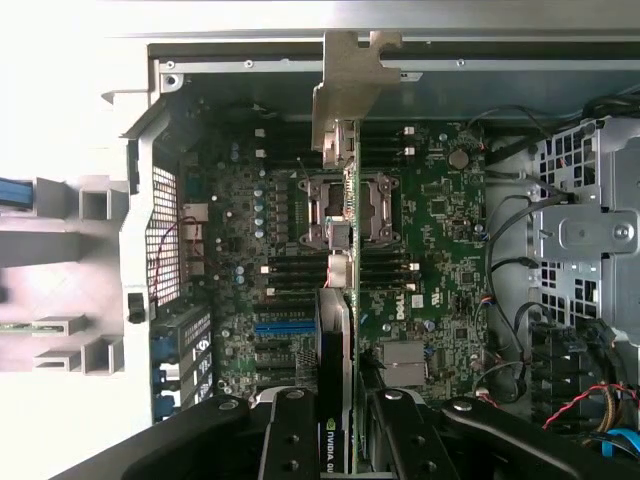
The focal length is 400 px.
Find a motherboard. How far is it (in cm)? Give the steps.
Location: (272, 210)
Edges: (187, 259), (482, 263)
Size in pixels = √((482 − 187)² + (263 − 259)²) = 295 px
True size ≈ 30.0 cm
Depth = focal length × true size / size in pixels = 400 × 30.0 / 295 = 40.7 cm
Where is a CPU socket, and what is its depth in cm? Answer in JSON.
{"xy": [325, 189], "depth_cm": 39.7}
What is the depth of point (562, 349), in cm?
33.8
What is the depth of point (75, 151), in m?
0.413
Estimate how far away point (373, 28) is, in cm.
41.5
